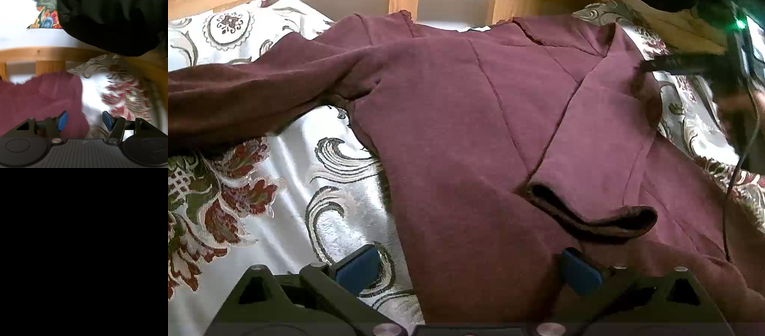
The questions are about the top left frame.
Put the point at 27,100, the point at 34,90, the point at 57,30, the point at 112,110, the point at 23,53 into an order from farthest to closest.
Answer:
1. the point at 57,30
2. the point at 23,53
3. the point at 34,90
4. the point at 27,100
5. the point at 112,110

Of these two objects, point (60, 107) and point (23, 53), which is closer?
point (60, 107)

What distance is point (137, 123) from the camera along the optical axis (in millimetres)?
74

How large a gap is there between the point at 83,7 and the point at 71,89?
0.538 feet

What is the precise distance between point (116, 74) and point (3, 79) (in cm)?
43.0

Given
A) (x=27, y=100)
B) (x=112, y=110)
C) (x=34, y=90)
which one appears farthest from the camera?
(x=34, y=90)

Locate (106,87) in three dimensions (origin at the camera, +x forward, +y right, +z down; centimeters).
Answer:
(21.8, 5.3, 0.7)

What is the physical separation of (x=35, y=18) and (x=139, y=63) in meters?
0.485

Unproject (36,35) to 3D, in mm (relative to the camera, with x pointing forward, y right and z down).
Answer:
(351, -210, -221)

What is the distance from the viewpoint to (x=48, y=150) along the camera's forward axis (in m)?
0.044

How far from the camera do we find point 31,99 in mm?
208

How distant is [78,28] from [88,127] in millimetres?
183

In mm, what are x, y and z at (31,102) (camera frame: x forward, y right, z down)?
(202, -126, 41)

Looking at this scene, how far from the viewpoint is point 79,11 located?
5.11 inches

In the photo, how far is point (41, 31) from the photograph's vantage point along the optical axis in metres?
0.353

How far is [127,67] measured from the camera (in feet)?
0.901

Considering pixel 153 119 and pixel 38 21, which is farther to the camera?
pixel 38 21

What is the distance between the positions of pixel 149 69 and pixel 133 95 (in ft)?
0.484

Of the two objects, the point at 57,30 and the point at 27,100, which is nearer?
the point at 27,100

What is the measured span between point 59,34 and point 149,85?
0.415m

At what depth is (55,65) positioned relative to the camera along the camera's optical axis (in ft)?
1.198

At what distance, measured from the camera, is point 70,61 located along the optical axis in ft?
1.259

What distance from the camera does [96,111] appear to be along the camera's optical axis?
0.595ft
